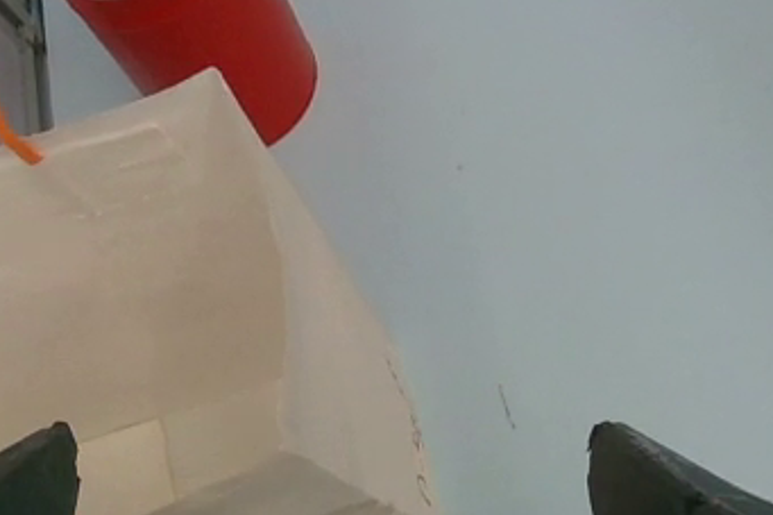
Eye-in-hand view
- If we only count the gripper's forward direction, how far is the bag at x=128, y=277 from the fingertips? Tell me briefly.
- 0.156 m along the approach axis.
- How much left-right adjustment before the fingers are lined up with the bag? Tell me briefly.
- Looks like 0.079 m left.
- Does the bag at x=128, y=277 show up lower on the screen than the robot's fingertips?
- No.
